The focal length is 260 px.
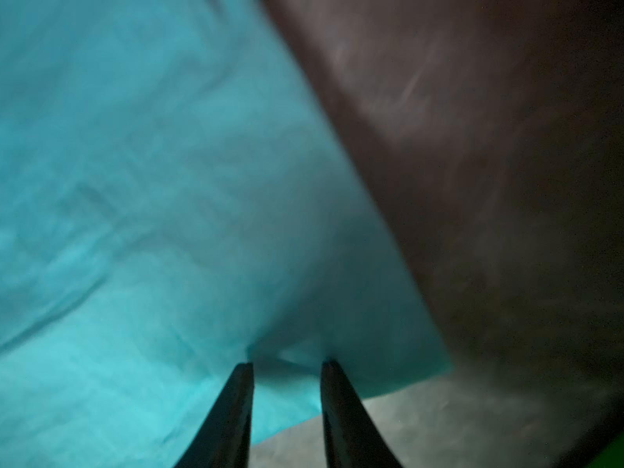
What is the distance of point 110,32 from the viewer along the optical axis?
75 millimetres

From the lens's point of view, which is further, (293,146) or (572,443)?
(572,443)

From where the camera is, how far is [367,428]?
69mm

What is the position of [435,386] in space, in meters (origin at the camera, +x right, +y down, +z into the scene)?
(0.050, 0.058, 0.115)

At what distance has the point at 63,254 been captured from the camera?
8.7cm

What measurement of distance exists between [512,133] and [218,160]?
0.329 ft

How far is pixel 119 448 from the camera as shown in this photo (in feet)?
0.349

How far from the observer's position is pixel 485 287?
107 mm

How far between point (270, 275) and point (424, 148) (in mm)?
70

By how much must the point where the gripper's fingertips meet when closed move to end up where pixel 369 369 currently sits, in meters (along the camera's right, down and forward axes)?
(0.033, 0.002, 0.016)

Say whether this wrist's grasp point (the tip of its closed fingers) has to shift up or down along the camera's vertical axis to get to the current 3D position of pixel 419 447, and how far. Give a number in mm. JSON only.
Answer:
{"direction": "down", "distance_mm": 36}

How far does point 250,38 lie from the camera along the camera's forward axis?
0.081 meters

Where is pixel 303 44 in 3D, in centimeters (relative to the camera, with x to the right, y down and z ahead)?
(-0.3, -6.1, 9.0)

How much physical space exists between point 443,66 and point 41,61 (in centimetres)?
13.3

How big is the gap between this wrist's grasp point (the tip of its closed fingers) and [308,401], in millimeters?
24

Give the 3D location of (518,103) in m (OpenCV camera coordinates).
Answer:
(0.068, -0.040, 0.095)

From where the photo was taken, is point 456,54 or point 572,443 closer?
point 456,54

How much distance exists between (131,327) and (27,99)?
8.2 centimetres

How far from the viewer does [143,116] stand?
82mm

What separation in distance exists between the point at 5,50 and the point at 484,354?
0.198 metres

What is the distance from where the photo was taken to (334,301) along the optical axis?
10.4 centimetres

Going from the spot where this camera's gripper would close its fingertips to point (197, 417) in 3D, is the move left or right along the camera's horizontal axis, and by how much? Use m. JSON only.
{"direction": "left", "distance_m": 0.039}

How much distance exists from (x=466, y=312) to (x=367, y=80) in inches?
3.50

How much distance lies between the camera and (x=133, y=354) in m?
0.097
